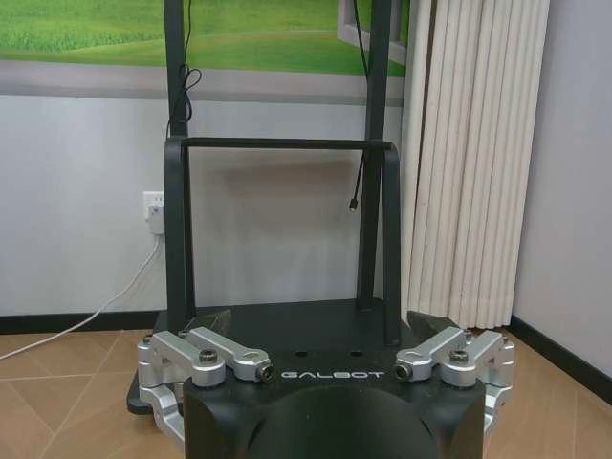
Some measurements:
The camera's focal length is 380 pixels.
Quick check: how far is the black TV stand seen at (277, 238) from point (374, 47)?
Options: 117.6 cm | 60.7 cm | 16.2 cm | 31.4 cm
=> 60.7 cm
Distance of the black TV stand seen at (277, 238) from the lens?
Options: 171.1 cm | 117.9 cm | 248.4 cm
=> 117.9 cm
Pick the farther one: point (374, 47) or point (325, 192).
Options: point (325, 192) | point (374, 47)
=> point (325, 192)
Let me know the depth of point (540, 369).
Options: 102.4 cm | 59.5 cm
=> 102.4 cm
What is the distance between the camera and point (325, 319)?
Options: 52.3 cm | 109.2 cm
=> 109.2 cm
